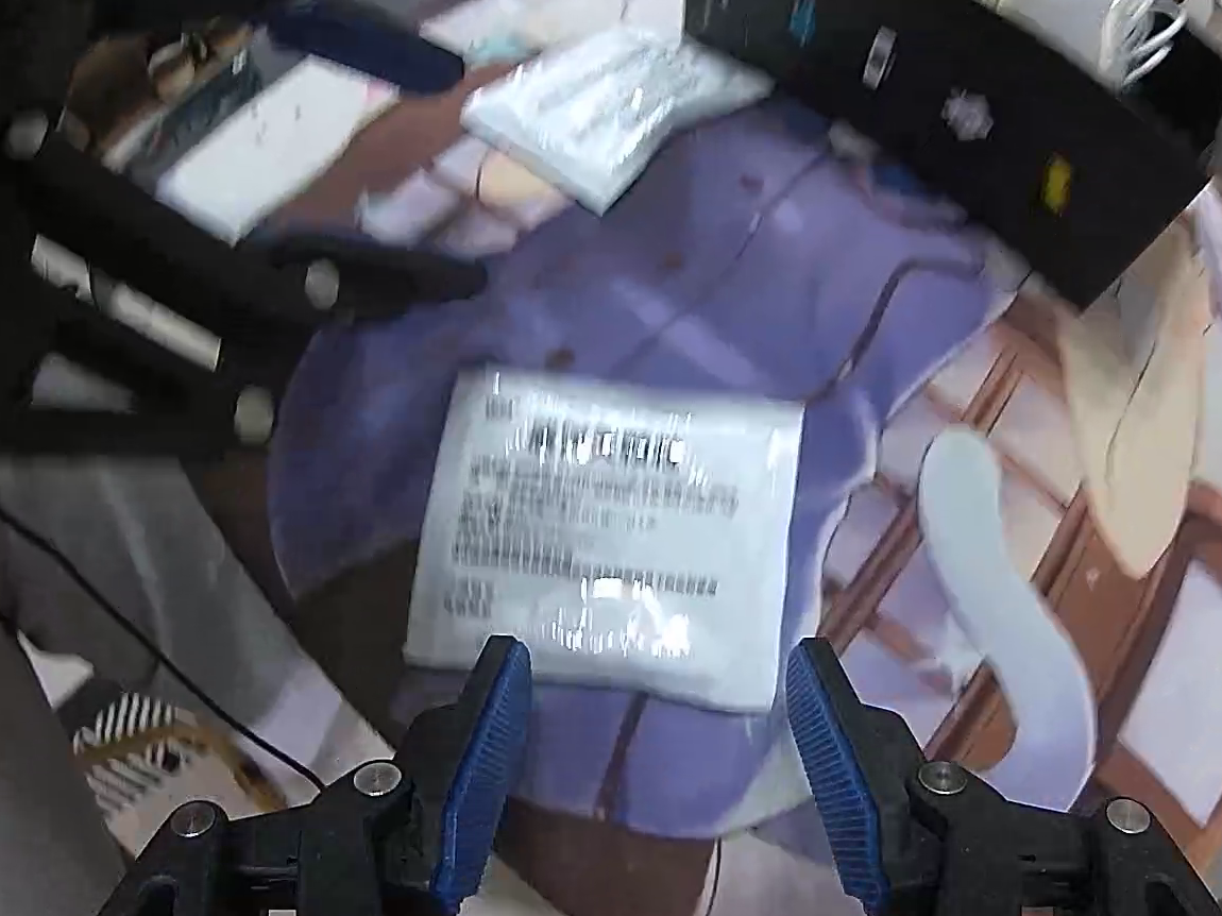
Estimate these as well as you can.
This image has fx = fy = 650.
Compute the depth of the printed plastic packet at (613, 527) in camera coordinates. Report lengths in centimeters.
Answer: The printed plastic packet at (613, 527) sits about 14.5 cm away.
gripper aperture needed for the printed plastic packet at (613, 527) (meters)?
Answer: Looks like 0.084 m.
